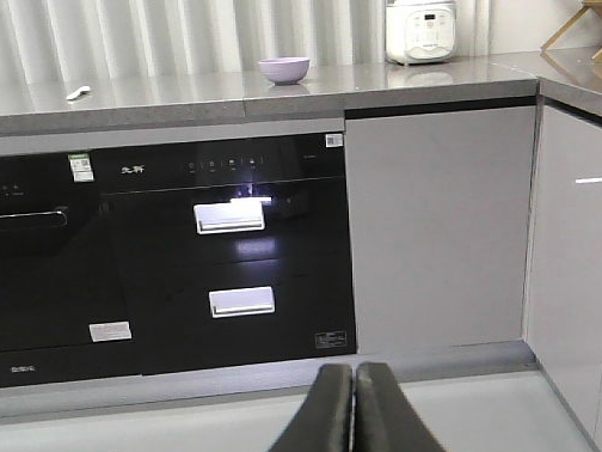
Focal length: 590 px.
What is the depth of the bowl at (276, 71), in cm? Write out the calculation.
Actual size ≈ 11.4 cm
Edges: (260, 71), (306, 71)
Size in the image = 306 − 260 = 46 px
Depth = focal length × actual size / size in the image = 590 × 11.4 / 46 = 146.2 cm
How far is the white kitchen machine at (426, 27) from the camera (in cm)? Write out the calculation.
Actual size ≈ 19.8 cm
Edges: (386, 27), (455, 27)
Size in the image = 455 − 386 = 69 px
Depth = focal length × actual size / size in the image = 590 × 19.8 / 69 = 169.3 cm
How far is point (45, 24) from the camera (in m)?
1.867
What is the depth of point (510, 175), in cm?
147.4
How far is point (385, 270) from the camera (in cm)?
153.7
